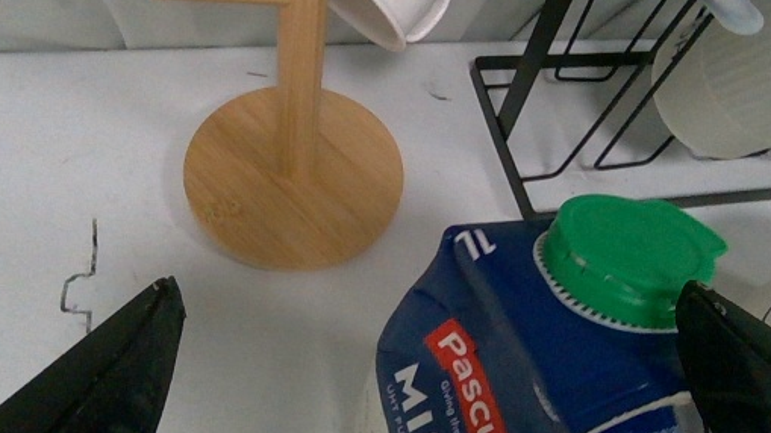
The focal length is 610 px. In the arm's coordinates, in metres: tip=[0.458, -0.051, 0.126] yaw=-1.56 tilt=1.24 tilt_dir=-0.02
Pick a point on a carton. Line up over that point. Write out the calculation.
Carton: pixel (515, 408)
Spot straight below the gripper: below the picture
Gap right in the picture ≈ 0.028 m
Gap up in the picture ≈ -0.007 m (measured in the arm's xy plane; from this camera angle, the point appears above the landing spot)
Picture right, in the arm's axes = (cos(yaw), sin(yaw)) = (cos(-1.56), sin(-1.56)) = (0.011, -1.000)
Picture up, in the arm's axes = (-sin(yaw), cos(yaw)) = (1.000, 0.011)
Move = gap right × picture right + gap up × picture up = 0.028 × (0.011, -1.000) + (-0.007) × (1.000, 0.011) = (-0.007, -0.028) m
Target = tip + move = (0.458, -0.051) + (-0.007, -0.028) = (0.451, -0.079) m
Length of the move = √((-0.007)² + (-0.028)²) = 0.029 m
Lined up before the move (within 0.02 m)? 0.029 ≥ 0.02, so no
